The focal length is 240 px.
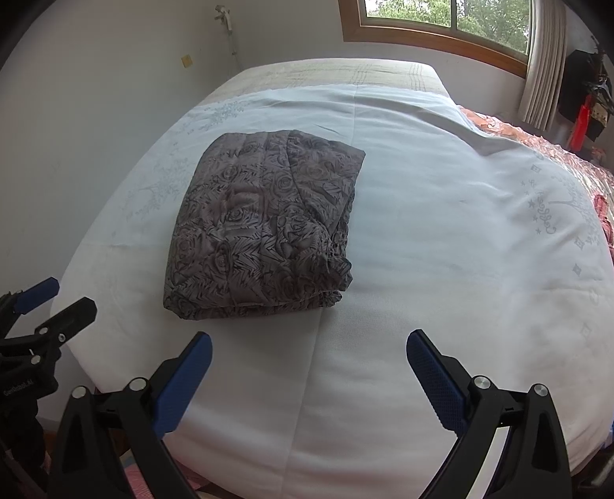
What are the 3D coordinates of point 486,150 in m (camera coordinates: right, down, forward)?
(0.373, -0.213, 0.375)

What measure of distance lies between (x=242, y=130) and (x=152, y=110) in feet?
3.431

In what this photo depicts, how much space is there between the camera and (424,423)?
0.182 m

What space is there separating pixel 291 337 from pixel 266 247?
0.346 ft

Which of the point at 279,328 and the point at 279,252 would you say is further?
the point at 279,328

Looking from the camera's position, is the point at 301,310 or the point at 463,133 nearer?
the point at 301,310

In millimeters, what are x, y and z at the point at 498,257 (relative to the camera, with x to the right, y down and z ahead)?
(267, 7, 263)

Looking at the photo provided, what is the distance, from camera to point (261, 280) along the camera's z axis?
21.5 centimetres

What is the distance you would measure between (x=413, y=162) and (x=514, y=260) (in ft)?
0.767

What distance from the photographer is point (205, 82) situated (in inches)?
51.58

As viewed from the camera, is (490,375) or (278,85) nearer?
(490,375)

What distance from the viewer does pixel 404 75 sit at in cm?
65.5

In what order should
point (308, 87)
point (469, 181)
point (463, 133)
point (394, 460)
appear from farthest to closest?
1. point (308, 87)
2. point (463, 133)
3. point (469, 181)
4. point (394, 460)

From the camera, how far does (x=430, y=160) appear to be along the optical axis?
374mm

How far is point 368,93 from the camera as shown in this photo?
572 mm

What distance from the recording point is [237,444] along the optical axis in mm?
198

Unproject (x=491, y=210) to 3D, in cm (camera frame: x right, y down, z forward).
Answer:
(29.1, -6.6, 30.2)

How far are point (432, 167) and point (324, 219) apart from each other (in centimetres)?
26.3

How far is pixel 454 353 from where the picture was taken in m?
0.215

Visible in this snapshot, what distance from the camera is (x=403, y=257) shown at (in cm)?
28.9

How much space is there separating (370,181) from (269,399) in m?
0.337

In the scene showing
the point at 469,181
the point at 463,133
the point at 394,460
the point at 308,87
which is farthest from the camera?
the point at 308,87

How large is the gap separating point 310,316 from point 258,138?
0.874 feet
